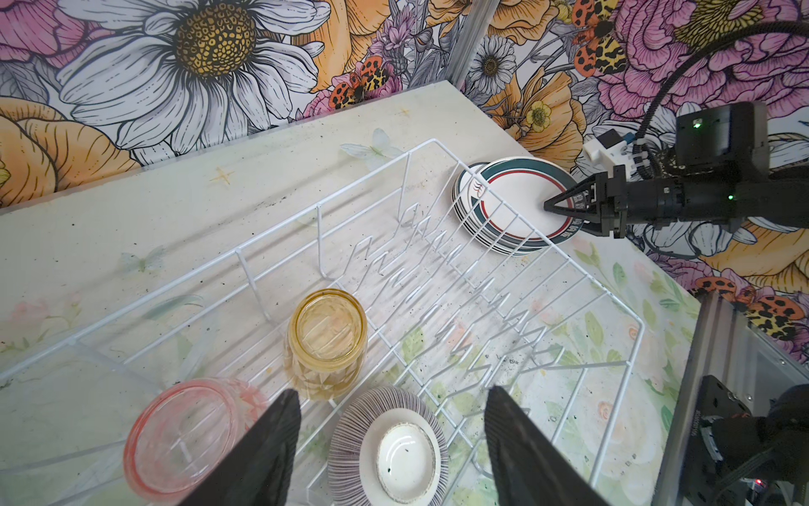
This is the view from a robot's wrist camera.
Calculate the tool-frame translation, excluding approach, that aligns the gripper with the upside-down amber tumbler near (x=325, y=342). 52 millimeters left; 77 millimeters down
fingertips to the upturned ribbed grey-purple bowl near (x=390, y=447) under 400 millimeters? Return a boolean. true
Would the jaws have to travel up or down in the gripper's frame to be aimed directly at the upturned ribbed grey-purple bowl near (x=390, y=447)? down
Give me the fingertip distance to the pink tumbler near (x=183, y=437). roughly 163 millimeters
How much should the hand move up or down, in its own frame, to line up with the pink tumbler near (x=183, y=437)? 90 millimeters down
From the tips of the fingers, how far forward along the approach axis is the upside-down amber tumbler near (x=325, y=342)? roughly 107 millimeters
